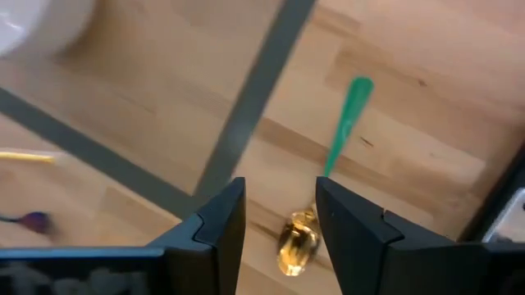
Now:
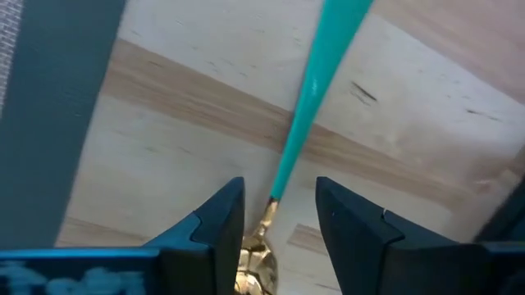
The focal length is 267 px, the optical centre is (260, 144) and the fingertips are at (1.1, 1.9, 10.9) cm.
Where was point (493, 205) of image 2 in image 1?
[465, 217]
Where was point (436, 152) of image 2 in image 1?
[416, 177]
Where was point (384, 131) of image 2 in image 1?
[380, 161]
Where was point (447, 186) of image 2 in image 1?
[429, 200]
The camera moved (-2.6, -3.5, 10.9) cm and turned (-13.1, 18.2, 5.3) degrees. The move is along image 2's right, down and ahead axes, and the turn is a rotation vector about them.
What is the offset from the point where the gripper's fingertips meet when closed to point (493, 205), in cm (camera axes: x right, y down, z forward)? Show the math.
Match in image 1: (465, 217)
Lens distortion: small
Without the rotation = (465, 217) rotated by (13.1, -18.2, -5.3) degrees = (352, 135)
Parallax in x = 352 - 493 = -141 px
Pixels from centre = 352 - 260 = 92 px
Depth = (focal length * move right - pixels from centre * move ahead) / parallax = (267 * (-2.6) - 92 * 10.9) / (-141) = (-694.2 - 1002.8) / (-141) = -1697 / (-141) = 12.0 cm
Right of the camera = (x - centre x) * depth / focal length = (493 - 260) * 12.0 / 267 = 10.5 cm
Down from the camera = (y - centre y) * depth / focal length = (205 - 144) * 12.0 / 267 = 2.7 cm
From the fingertips = (right, down, depth) - fingertips = (10.5, 2.7, 12.0) - (1.1, 1.9, 10.9) = (9.4, 0.8, 1.1) cm
Between the fingers? no
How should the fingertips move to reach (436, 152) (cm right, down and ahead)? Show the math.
Match in image 1: (416, 177)
Lens distortion: small
Without the rotation = (416, 177) rotated by (13.1, -18.2, -5.3) degrees = (317, 106)
Parallax in x = 317 - 436 = -119 px
Pixels from centre = 317 - 260 = 57 px
Depth = (focal length * move right - pixels from centre * move ahead) / parallax = (267 * (-2.6) - 57 * 10.9) / (-119) = (-694.2 - 621.3) / (-119) = -1315.5 / (-119) = 11.1 cm
Right of the camera = (x - centre x) * depth / focal length = (436 - 260) * 11.1 / 267 = 7.3 cm
Down from the camera = (y - centre y) * depth / focal length = (152 - 144) * 11.1 / 267 = 0.3 cm
From the fingertips = (right, down, depth) - fingertips = (7.3, 0.3, 11.1) - (1.1, 1.9, 10.9) = (6.2, -1.6, 0.2) cm
Between the fingers? no
